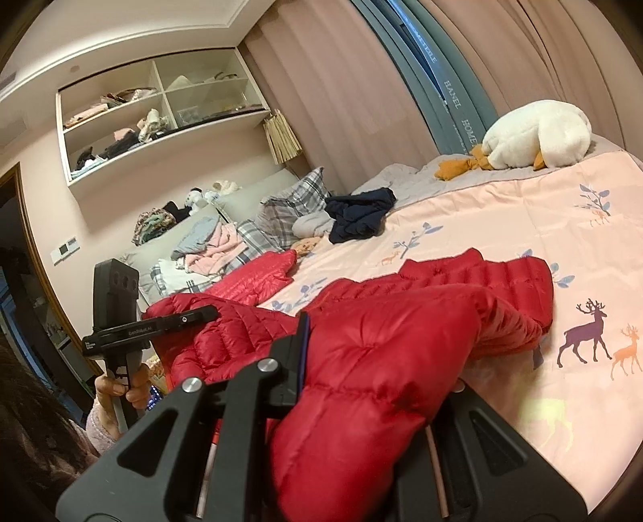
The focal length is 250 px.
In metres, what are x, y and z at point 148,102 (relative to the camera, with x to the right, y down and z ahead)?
(-1.173, -1.038, 1.111)

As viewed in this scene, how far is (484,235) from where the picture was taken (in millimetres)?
526

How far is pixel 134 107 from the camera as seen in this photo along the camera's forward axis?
1.05 meters

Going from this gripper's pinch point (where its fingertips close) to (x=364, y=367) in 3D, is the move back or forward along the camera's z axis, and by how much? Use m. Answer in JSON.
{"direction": "back", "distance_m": 0.064}

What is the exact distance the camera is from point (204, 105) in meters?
1.47

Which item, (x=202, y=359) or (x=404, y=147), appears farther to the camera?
(x=404, y=147)

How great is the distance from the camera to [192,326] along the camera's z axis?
0.24 m

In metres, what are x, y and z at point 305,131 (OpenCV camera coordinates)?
(-0.136, -0.995, 1.794)

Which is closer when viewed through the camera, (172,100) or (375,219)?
(375,219)

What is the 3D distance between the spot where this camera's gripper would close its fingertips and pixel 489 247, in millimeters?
513

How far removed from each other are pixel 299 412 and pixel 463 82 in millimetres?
1564

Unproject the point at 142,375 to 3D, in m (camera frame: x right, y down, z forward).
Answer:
(-0.217, 0.144, 0.213)

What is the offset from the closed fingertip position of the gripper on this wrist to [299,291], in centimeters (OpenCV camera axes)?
(-7.6, 8.0, 67.0)

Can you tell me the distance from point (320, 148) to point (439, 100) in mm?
994

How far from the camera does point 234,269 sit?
108.7 centimetres

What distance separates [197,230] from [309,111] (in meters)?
1.24

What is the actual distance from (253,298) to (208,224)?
0.58m

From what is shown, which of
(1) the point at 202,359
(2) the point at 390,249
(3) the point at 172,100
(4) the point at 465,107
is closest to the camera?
(1) the point at 202,359

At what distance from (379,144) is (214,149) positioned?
124.1 cm

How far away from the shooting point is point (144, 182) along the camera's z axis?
51.80 inches

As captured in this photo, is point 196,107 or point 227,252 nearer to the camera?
point 227,252

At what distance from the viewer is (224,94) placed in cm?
162.7

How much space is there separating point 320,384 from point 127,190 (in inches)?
71.03

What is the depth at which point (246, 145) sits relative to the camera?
1855mm

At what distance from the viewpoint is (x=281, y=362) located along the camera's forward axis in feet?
0.28

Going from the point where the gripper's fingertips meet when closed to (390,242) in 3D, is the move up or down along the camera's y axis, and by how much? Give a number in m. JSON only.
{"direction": "up", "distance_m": 0.083}

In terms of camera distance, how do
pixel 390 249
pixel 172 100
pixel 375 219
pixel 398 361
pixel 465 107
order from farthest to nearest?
pixel 172 100
pixel 465 107
pixel 375 219
pixel 390 249
pixel 398 361
